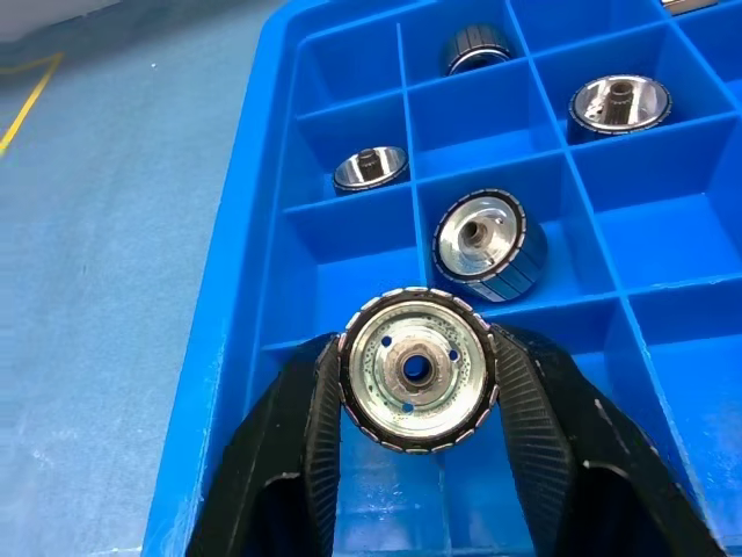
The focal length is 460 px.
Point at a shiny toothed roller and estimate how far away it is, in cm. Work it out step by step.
Location: (490, 248)
Edge pixels: (450, 208), (530, 287)
Apparent span = √((530 - 450)² + (287 - 208)²) = 112 px
Actual span ≈ 3.8 cm
Distance from the camera = focal length × actual span / apparent span = 460 × 3.8 / 112 = 15.6 cm
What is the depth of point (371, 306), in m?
0.120
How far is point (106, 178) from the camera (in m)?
0.297
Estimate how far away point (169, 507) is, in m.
0.101
